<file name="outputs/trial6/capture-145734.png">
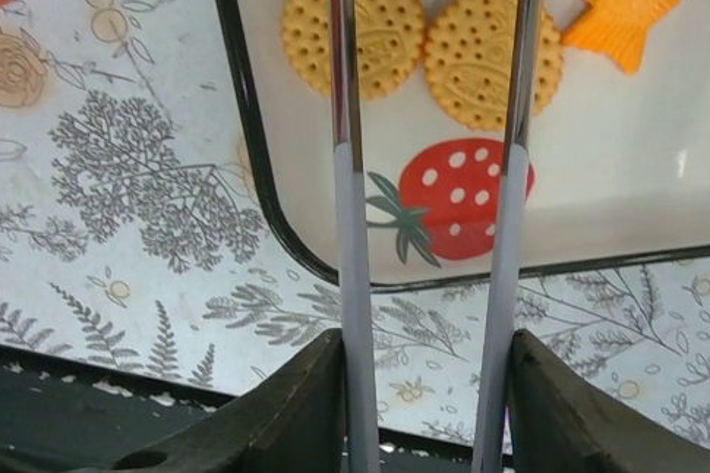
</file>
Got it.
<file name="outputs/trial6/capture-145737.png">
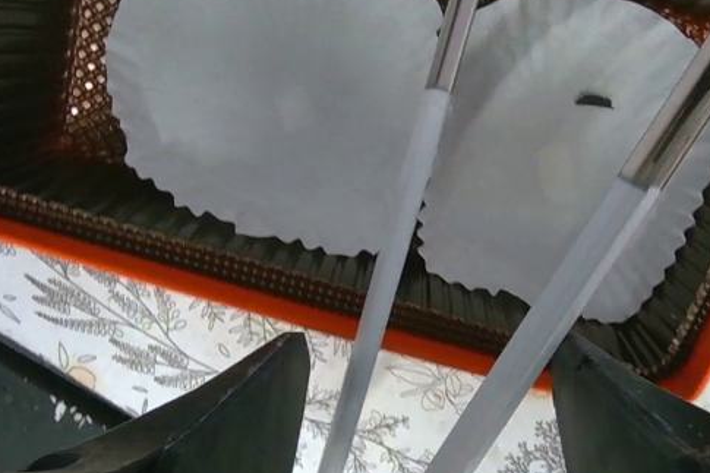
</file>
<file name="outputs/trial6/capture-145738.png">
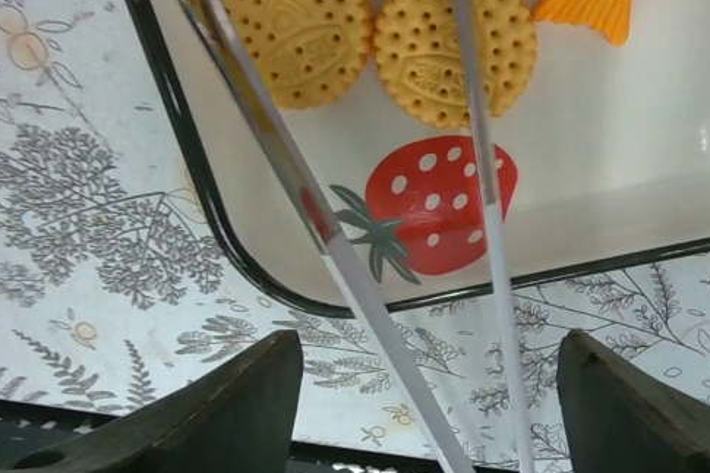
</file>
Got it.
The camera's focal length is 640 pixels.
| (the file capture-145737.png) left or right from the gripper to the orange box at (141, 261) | Left. |
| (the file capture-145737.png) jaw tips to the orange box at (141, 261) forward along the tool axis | 0.8 in. |
